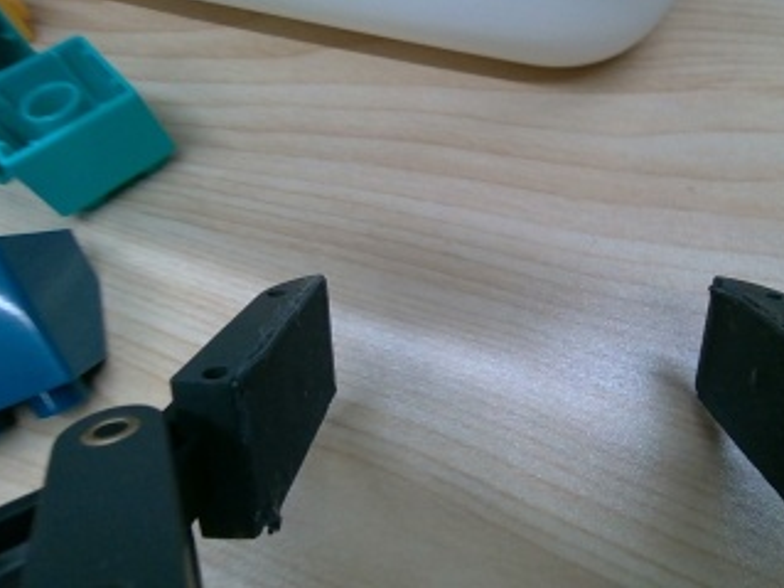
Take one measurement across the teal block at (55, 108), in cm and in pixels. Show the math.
Actual span ≈ 3.7 cm
Opposite edges: (24, 61), (110, 193)
Span in pixels = sqrt((110 - 24)^2 + (193 - 61)^2) = 158 px
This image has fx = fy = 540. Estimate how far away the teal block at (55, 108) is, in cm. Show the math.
Distance from the camera = focal length * actual span / span in pixels = 540 * 3.7 / 158 = 12.6 cm
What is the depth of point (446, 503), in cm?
9.7
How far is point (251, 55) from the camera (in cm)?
16.2
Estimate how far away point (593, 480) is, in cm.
9.8
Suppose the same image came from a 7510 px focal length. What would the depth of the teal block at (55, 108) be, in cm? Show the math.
Distance from the camera = focal length * actual span / span in pixels = 7510 * 3.7 / 158 = 175.9 cm
